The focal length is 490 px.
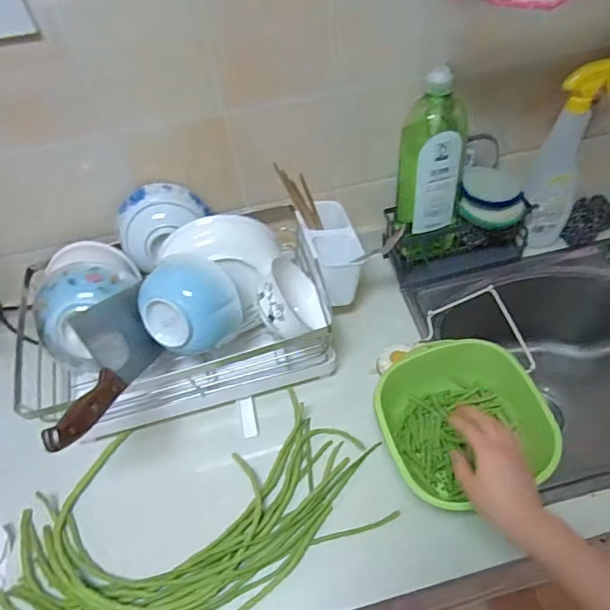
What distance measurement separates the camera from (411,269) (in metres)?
0.835

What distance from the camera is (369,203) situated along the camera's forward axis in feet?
2.761

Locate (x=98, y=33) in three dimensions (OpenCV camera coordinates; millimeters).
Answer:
(-231, -300, 658)

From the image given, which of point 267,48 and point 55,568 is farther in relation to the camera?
point 267,48

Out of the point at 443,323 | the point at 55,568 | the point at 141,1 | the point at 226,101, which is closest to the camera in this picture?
the point at 55,568

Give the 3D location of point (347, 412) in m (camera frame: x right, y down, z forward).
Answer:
(0.065, 0.163, 0.714)

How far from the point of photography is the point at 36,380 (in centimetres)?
68.4

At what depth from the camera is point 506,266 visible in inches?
34.08

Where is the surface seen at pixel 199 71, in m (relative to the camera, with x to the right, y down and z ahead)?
(-0.129, -0.286, 0.712)

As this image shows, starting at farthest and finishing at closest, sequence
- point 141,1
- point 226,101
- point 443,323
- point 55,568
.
point 443,323
point 226,101
point 141,1
point 55,568

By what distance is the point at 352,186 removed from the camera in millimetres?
824

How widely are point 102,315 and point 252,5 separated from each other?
0.417 m

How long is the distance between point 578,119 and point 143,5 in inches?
22.97

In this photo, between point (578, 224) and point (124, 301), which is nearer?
point (124, 301)

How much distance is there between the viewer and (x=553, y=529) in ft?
1.330

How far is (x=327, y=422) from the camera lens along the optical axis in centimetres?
71.1

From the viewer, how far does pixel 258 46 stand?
2.329 feet

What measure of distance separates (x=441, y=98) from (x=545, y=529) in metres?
0.566

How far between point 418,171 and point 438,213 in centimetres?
8.4

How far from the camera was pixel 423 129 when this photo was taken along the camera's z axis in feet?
2.391

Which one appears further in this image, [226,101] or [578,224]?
[578,224]

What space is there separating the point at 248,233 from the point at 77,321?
26.8 centimetres

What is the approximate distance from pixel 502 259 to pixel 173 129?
55.1 centimetres
